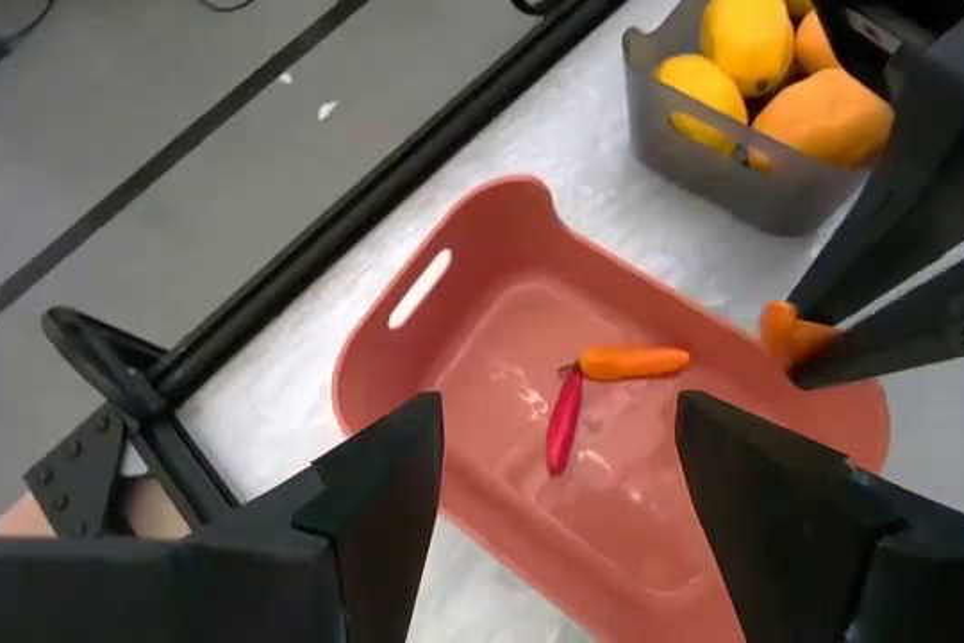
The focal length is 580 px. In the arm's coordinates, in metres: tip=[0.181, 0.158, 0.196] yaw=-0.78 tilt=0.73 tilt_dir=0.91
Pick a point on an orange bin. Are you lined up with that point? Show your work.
Orange bin: pixel (593, 529)
Going straight down, the gripper lands at: (573, 509)
Offset right in the picture ~ 0.010 m
Offset up in the picture ~ -0.010 m
Picture right, in the arm's axes = (cos(yaw), sin(yaw)) = (cos(-0.78), sin(-0.78)) = (0.711, -0.703)
Picture up, in the arm's axes = (-sin(yaw), cos(yaw)) = (0.703, 0.711)
Move = offset right * picture right + offset up * picture up = 0.010 * (0.711, -0.703) + (-0.010) * (0.703, 0.711) = (0.000, -0.014) m
Goal = tip + move = (0.181, 0.158) + (0.000, -0.014) = (0.181, 0.144) m
Length of the move = sqrt(0.000**2 + (-0.014)**2) = 0.014 m
Lined up (within 0.02 m)? 0.014 < 0.02, so yes
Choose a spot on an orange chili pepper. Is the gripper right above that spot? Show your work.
Orange chili pepper: pixel (607, 363)
Going straight down, the gripper lands at: (573, 509)
Offset right in the picture ~ 0.022 m
Offset up in the picture ~ 0.071 m
Picture right, in the arm's axes = (cos(yaw), sin(yaw)) = (cos(-0.78), sin(-0.78)) = (0.711, -0.703)
Picture up, in the arm's axes = (-sin(yaw), cos(yaw)) = (0.703, 0.711)
Move = offset right * picture right + offset up * picture up = 0.022 * (0.711, -0.703) + 0.071 * (0.703, 0.711) = (0.066, 0.035) m
Goal = tip + move = (0.181, 0.158) + (0.066, 0.035) = (0.247, 0.193) m
Length of the move = sqrt(0.066**2 + 0.035**2) = 0.075 m
Lined up (within 0.02 m)? 0.075 >= 0.02, so no
